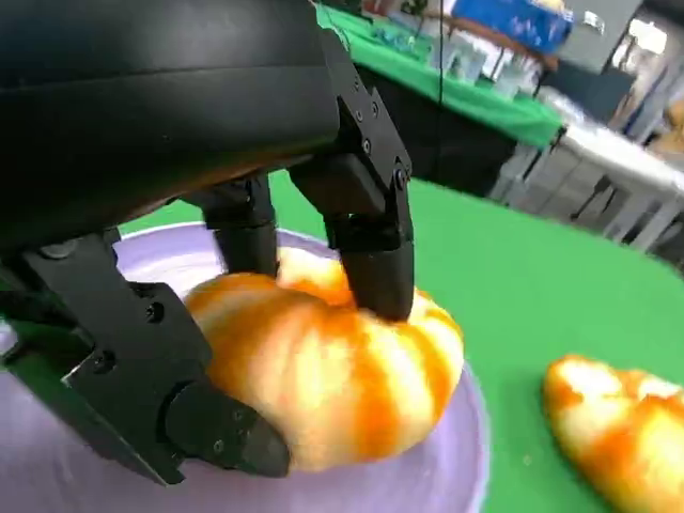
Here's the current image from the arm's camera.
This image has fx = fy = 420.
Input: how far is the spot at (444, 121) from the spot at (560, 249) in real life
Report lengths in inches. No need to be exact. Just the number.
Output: 17
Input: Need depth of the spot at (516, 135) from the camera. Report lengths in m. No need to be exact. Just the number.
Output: 0.83
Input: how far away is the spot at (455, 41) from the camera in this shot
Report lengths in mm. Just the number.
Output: 785
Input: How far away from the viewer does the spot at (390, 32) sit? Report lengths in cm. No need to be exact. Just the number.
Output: 97
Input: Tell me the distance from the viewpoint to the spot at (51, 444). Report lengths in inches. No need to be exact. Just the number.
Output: 5
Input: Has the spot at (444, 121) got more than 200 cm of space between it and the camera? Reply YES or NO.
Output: NO.
